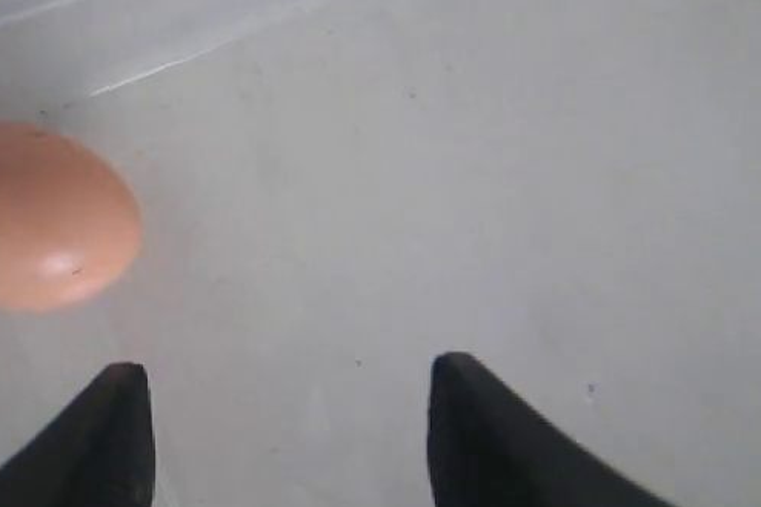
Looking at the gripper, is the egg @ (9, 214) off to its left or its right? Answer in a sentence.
In the photo, the egg @ (9, 214) is found to the left of the gripper.
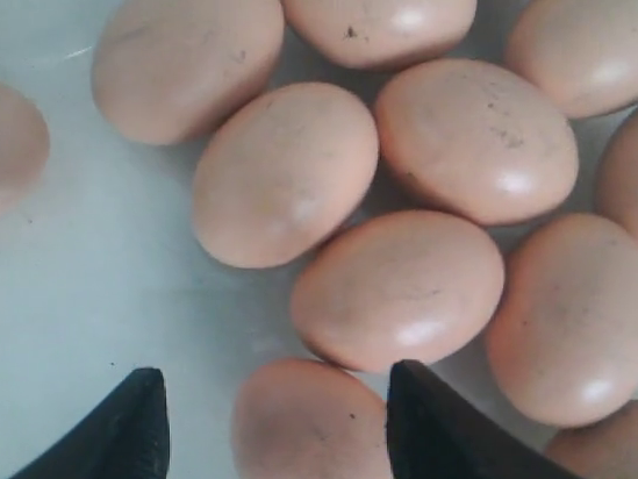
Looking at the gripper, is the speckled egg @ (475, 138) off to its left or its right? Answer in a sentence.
In the photo, the speckled egg @ (475, 138) is found to the right of the gripper.
